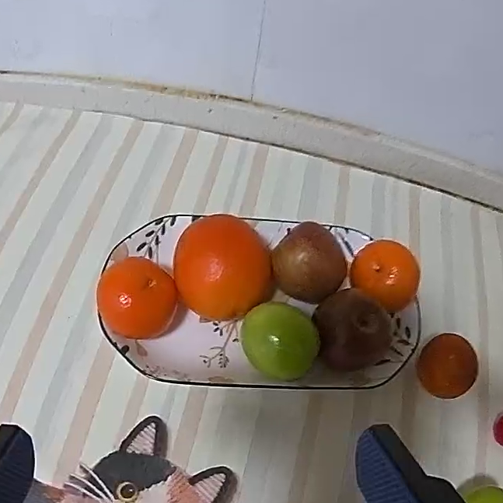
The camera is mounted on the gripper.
Question: Exceeds 9 cm in width: the green fruit seen at (277, 337)? Return a boolean.
Answer: false

Question: What is the distance between the patterned plate seen at (199, 351) and the tangerine seen at (221, 263), measured point to point (cm)? Reply in plain English.
Answer: Estimated: 7.9 cm.

Question: Can the hand, opened 10 cm, get around the tangerine seen at (221, 263)? Return a boolean.
Answer: true

Question: Checking: how far is the tangerine seen at (221, 263) from my camera right now (cm)? Reply in plain English.
Answer: The camera is 34.9 cm from the tangerine seen at (221, 263).

Question: So how far away from us is the green fruit seen at (277, 337) in this picture (cm)? Reply in plain English.
Answer: Depth: 33.9 cm.

